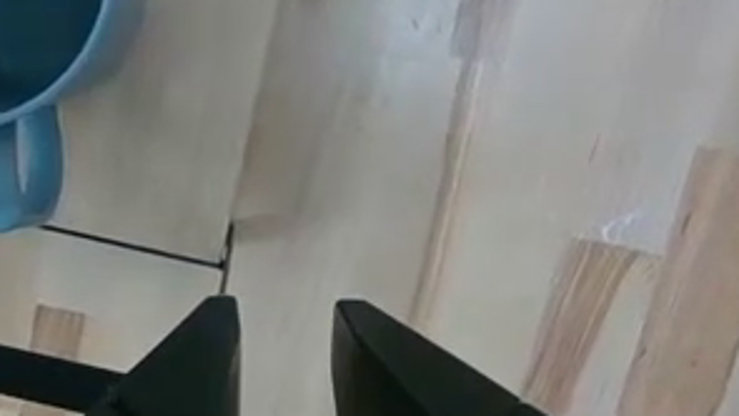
Q: Roughly how far is the spot at x=482, y=13 from the spot at x=113, y=189 in the actual scene?
A. 0.306 meters
B. 0.093 meters
C. 0.168 meters
D. 0.555 meters
A: C
Q: Measure the straight-line distance from the spot at x=201, y=51 to the spot at x=13, y=219.
A. 0.188 meters
B. 0.102 meters
C. 0.055 meters
A: B
Q: Work out how far the spot at x=13, y=219 is from the camera's viewpoint.
A. 0.408 meters
B. 0.219 meters
A: B
Q: Please tell me the depth of the spot at x=482, y=13 as seen from the camera.
A. 0.074 meters
B. 0.350 meters
C. 0.209 meters
D. 0.124 meters
A: B
Q: Depth to the spot at x=113, y=189, please.
A. 0.176 meters
B. 0.295 meters
C. 0.105 meters
D. 0.062 meters
A: B
Q: Who's closer to the camera, the spot at x=201, y=51 or the spot at x=727, y=271?
A. the spot at x=201, y=51
B. the spot at x=727, y=271
A: A
